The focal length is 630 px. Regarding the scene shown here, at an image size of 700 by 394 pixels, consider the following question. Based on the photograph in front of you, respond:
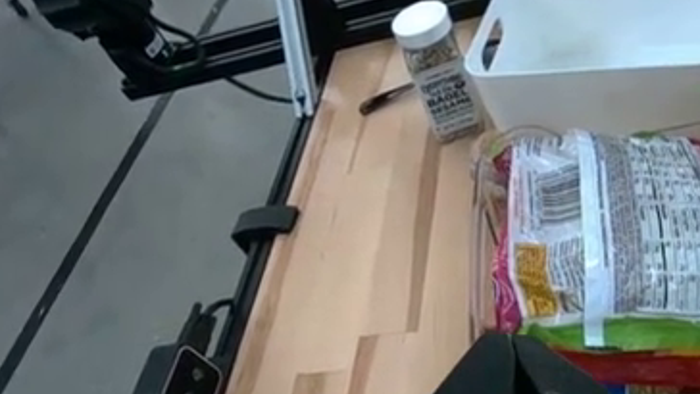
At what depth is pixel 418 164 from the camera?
1.761 feet

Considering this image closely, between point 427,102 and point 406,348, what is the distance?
19.3 centimetres

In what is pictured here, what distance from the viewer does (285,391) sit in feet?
1.415

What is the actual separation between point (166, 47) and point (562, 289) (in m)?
0.692

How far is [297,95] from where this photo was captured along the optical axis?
66.9cm

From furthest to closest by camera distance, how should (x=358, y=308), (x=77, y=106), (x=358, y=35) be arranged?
(x=77, y=106), (x=358, y=35), (x=358, y=308)

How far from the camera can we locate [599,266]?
0.237m

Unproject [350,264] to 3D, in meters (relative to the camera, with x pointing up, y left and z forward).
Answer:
(-0.052, -0.002, 0.489)

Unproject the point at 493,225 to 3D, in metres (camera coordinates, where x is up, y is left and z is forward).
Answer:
(-0.014, -0.072, 0.307)

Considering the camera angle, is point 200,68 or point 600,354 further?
point 200,68

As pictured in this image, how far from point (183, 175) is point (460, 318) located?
209.0cm

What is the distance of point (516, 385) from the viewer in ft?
0.261

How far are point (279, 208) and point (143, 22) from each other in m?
0.361

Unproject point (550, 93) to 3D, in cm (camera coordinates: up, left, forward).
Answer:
(7.3, -14.0, 42.7)

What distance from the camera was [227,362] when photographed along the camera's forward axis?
471mm

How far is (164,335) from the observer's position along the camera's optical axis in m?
1.850

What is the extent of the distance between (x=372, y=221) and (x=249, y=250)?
0.383 feet

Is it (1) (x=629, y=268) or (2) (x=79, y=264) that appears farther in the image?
(2) (x=79, y=264)

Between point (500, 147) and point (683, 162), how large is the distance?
96 millimetres

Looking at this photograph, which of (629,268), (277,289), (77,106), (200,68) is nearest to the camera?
(629,268)

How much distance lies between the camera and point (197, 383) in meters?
0.432

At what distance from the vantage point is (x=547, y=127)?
45.5cm

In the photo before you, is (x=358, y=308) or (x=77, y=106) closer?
(x=358, y=308)
